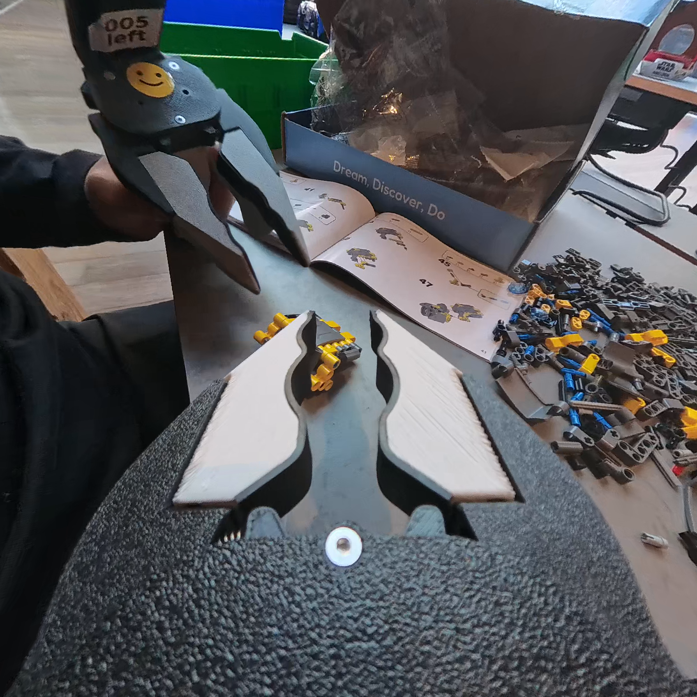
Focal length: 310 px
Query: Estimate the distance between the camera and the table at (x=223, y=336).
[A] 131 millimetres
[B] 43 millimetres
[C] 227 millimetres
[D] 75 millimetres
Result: C
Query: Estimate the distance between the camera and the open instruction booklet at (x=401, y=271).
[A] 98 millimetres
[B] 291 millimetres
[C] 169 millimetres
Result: B
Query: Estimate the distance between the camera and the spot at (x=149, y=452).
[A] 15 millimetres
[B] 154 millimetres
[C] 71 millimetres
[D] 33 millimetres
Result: C
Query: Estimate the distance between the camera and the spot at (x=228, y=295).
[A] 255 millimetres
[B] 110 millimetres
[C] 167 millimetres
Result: A
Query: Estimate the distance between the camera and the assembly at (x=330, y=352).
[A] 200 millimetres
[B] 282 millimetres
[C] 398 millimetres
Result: A
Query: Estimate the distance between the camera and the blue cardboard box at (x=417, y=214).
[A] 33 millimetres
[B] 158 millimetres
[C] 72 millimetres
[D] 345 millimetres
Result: D
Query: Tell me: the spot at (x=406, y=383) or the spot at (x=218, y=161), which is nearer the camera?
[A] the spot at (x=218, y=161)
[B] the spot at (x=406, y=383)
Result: B
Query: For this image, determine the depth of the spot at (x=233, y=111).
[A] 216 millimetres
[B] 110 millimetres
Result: A
